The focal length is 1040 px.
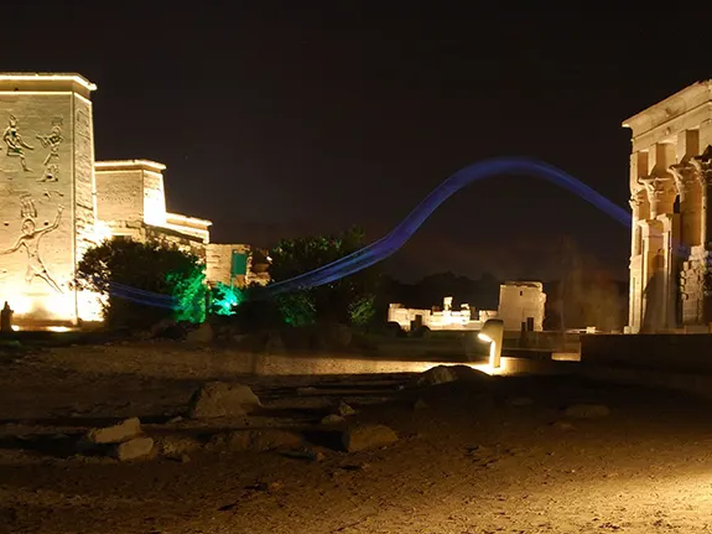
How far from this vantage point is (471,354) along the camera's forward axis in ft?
99.8

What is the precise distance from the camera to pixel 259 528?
7.58 meters

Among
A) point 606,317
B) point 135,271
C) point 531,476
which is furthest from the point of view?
point 606,317

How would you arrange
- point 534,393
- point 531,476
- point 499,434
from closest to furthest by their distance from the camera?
point 531,476, point 499,434, point 534,393

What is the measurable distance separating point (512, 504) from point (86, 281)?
38074mm

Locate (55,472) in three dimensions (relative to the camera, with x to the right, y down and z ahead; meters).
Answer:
(-3.02, 2.10, 11.07)

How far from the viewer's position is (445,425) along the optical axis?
12164mm

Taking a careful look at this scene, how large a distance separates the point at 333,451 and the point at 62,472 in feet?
8.96

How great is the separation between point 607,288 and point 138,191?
30113 mm

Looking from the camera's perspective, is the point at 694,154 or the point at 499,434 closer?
the point at 499,434

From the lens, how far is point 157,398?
18640mm

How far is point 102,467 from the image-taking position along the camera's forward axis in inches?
444

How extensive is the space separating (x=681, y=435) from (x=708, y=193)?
73.9 ft

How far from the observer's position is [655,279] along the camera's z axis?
115 feet

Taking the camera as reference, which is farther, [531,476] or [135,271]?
[135,271]

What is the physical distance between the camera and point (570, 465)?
9652 millimetres

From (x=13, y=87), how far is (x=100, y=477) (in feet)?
124

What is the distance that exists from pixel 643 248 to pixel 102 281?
70.1 feet

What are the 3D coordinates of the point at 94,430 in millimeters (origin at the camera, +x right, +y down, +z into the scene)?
(-2959, 1884, 12434)

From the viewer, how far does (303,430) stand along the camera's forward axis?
489 inches

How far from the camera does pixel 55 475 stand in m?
10.9

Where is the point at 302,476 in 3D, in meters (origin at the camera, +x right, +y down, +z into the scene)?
(-0.49, 1.98, 9.93)

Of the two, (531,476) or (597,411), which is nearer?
(531,476)
